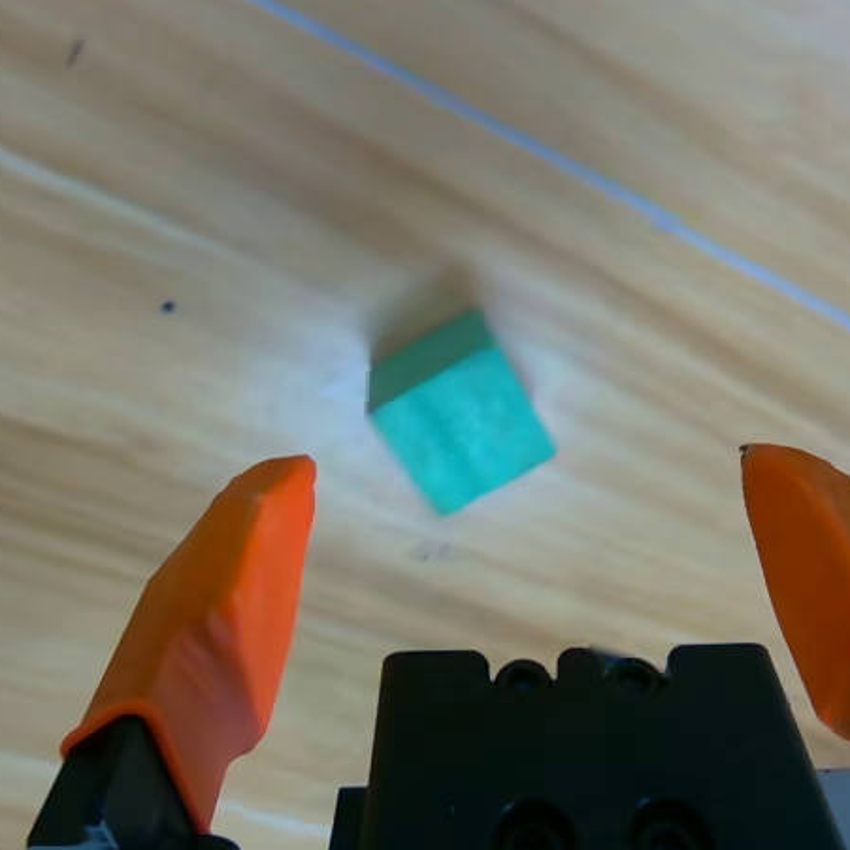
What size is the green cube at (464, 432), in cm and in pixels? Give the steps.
Physical size ≈ 5.1 cm
Edge pixels: (414, 343), (496, 488)
Size in pixels = √((496 − 414)² + (488 − 343)²) = 167 px
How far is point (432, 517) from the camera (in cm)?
26.5
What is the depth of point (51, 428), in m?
0.234
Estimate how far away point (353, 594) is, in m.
0.274
